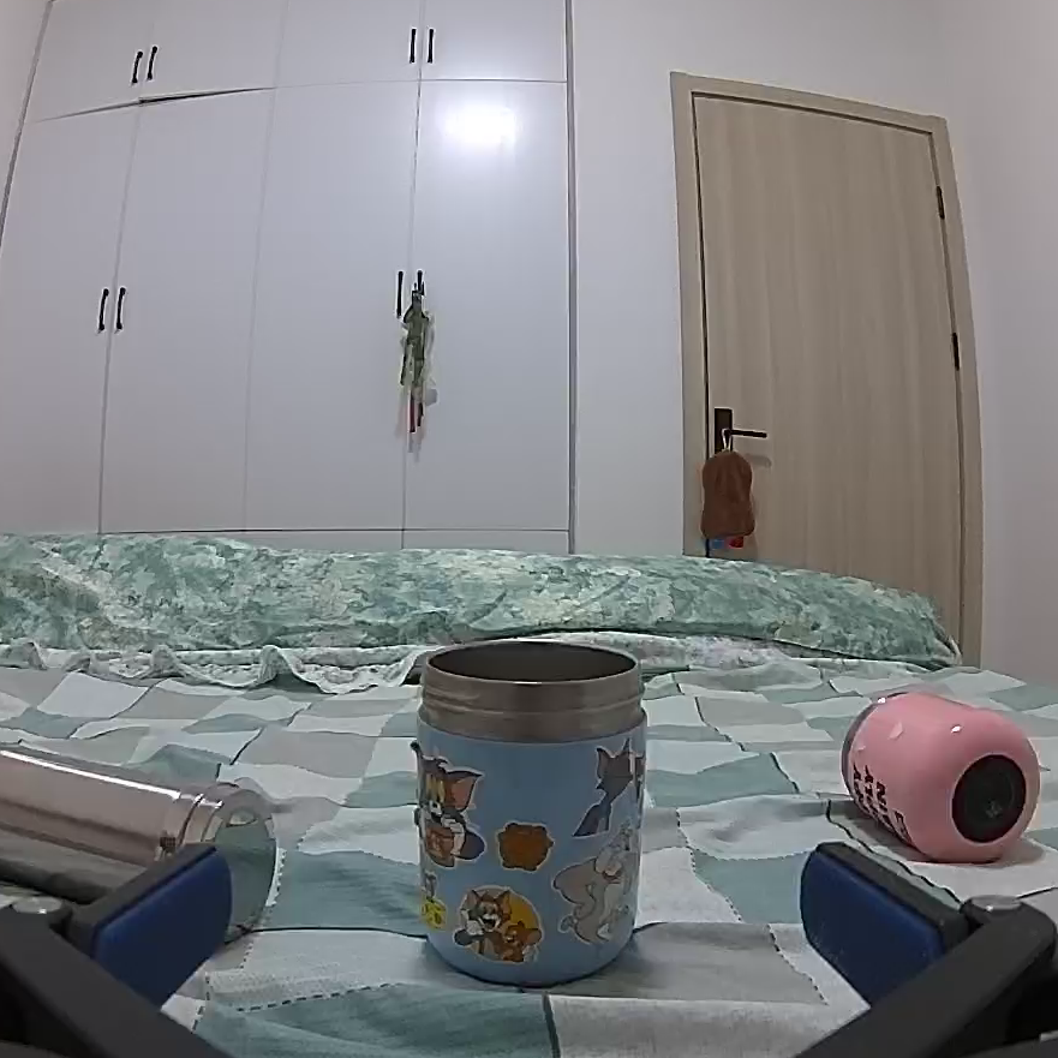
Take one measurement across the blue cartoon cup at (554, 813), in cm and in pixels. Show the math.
Real size ≈ 7.6 cm
Edges: (416, 813), (641, 813)
Apparent size = 641 − 416 = 225 px
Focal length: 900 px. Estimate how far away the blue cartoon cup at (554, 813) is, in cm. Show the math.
Depth = focal length × real size ÷ apparent size = 900 × 7.6 ÷ 225 = 30.4 cm
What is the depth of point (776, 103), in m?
2.283
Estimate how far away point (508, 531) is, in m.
2.308
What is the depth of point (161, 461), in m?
2.252
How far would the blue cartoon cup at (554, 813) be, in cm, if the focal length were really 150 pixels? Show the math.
Depth = focal length × real size ÷ apparent size = 150 × 7.6 ÷ 225 = 5.1 cm
